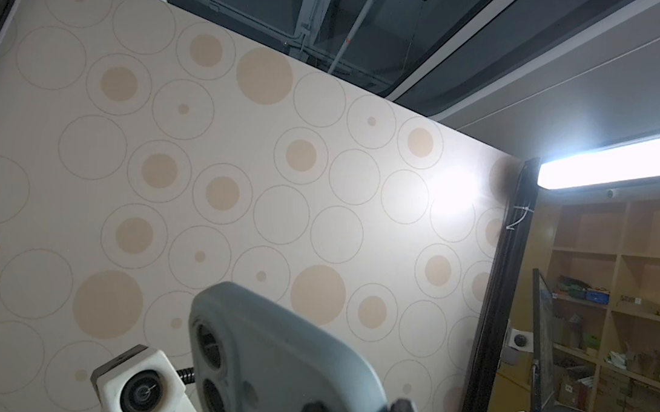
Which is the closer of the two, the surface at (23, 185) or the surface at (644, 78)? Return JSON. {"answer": "surface at (23, 185)"}
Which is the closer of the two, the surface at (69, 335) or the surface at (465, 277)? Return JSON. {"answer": "surface at (69, 335)"}
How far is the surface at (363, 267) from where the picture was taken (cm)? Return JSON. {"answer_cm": 79.9}
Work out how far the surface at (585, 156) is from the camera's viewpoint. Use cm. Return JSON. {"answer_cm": 67.9}
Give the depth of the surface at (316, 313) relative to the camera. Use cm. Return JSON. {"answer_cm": 77.9}
